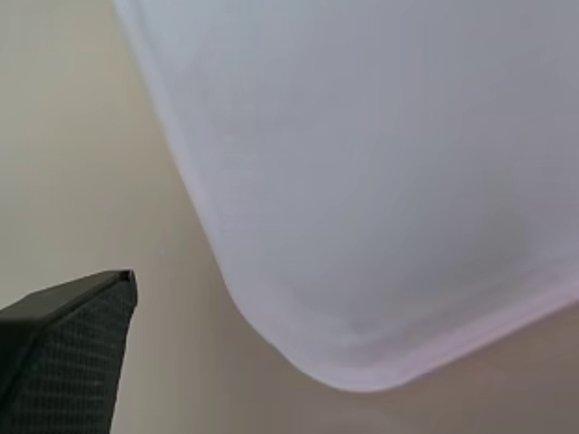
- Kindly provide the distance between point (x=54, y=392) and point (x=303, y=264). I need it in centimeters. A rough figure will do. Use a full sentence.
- The estimated distance from point (x=303, y=264) to point (x=54, y=392) is 4 centimeters.
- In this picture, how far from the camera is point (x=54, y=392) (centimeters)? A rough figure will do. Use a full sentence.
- Point (x=54, y=392) has a depth from the camera of 7 centimeters.
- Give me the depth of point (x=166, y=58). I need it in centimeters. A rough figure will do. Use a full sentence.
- Seen from the camera, point (x=166, y=58) lies at a depth of 12 centimeters.
